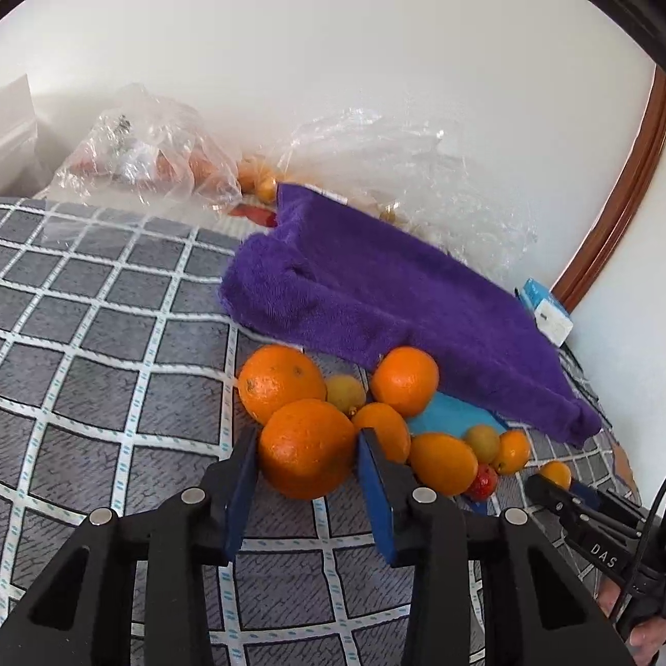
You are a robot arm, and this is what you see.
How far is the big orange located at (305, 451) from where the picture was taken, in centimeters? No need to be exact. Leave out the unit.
10
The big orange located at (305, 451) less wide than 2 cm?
no
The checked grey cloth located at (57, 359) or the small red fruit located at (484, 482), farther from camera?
small red fruit
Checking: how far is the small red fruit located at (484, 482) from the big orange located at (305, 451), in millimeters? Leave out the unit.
119
